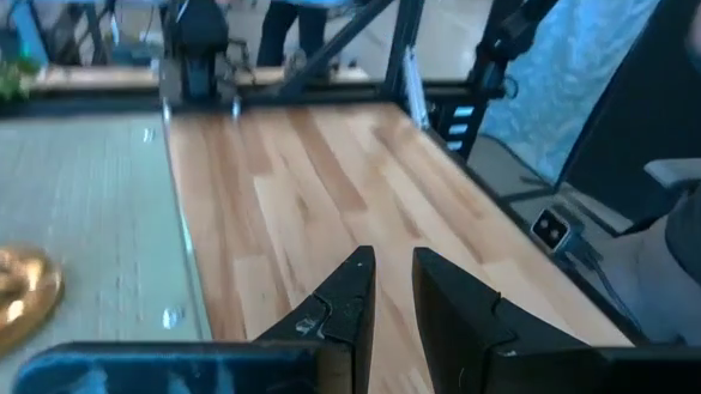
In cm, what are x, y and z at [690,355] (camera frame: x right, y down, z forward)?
(3.1, 1.4, 3.4)

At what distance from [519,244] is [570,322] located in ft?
0.38

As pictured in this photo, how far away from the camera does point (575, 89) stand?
2157 mm

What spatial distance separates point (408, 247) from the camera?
1.489ft

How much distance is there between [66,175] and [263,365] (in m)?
0.28

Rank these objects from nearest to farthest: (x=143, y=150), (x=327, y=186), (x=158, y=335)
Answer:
(x=158, y=335), (x=143, y=150), (x=327, y=186)

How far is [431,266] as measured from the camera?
8.9 cm

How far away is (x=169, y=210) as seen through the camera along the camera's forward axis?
235 millimetres

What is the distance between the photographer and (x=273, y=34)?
7.713ft

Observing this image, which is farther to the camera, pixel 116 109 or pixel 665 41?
pixel 665 41

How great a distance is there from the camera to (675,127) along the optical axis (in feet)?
5.79

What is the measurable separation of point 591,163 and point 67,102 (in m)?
2.36

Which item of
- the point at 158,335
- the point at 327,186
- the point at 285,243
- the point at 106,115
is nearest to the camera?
the point at 158,335

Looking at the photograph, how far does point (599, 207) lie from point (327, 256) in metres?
2.24

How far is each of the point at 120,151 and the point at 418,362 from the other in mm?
289

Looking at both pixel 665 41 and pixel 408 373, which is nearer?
pixel 408 373

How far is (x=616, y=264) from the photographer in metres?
0.42

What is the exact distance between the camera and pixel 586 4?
2.02 m

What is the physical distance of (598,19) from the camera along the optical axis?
6.512 ft

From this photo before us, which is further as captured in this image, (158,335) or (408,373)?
(408,373)

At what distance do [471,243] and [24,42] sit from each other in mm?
1760

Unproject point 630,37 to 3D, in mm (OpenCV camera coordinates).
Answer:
(1387, -788, 1864)

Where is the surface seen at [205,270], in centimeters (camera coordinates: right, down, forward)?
(-14.6, 7.4, 39.5)
